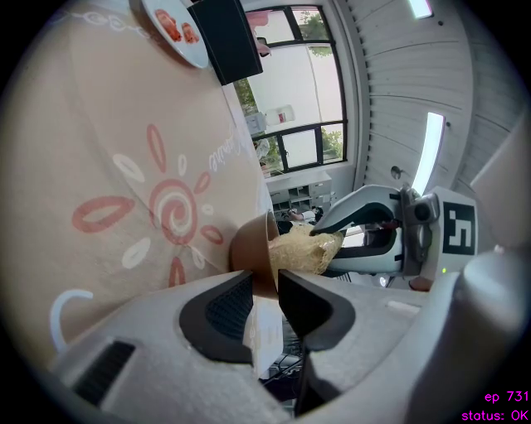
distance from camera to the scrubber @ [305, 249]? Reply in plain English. About 10.2 cm from the camera.
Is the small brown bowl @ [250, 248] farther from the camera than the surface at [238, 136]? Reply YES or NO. NO
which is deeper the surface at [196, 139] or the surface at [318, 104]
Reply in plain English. The farther one is the surface at [318, 104].
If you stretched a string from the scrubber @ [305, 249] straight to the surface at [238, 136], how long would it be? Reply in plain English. roughly 29.2 cm
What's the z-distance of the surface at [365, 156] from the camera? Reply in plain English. Close to 226.0 cm.
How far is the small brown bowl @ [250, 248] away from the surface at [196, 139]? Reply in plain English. Estimated: 12.5 cm.
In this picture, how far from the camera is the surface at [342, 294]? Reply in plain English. Roughly 6.0 cm.
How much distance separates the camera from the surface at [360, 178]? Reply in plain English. I'd say 264.7 cm.
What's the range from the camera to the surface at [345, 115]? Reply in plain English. I'd say 207.9 cm.
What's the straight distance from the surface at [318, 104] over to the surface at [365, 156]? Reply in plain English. Looks like 152.5 cm.
